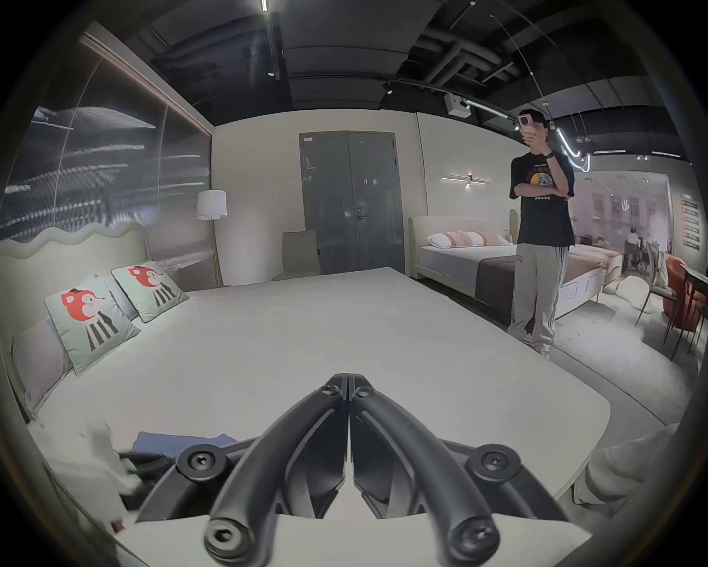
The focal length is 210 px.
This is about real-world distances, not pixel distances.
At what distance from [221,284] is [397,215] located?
2.804 metres

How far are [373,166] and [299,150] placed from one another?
3.577ft

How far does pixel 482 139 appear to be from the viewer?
2.858m

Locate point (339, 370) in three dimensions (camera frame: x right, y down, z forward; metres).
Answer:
(-0.033, 0.190, 0.439)

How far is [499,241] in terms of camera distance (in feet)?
8.849

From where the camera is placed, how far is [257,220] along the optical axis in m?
2.659

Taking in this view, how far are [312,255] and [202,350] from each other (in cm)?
160.0

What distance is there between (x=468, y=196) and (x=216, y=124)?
4.333 metres

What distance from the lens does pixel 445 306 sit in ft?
2.394

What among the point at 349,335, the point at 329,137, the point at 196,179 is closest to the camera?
the point at 349,335

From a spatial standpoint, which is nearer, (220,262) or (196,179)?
(196,179)

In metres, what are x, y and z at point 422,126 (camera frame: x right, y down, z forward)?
(1.107, -2.583, 2.668)

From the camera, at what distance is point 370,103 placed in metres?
2.373

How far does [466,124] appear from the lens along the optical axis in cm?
274.9

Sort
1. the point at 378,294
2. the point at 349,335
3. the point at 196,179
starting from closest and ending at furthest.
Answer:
1. the point at 349,335
2. the point at 378,294
3. the point at 196,179

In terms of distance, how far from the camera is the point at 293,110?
2.333 meters

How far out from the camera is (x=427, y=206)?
3.020 metres

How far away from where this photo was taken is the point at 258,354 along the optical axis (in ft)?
1.656

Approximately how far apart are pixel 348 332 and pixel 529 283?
120.0cm

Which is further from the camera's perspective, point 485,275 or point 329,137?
point 329,137

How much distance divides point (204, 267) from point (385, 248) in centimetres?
255.2

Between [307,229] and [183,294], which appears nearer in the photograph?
[183,294]

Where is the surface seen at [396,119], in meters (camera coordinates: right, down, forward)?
(0.670, -2.609, 2.603)
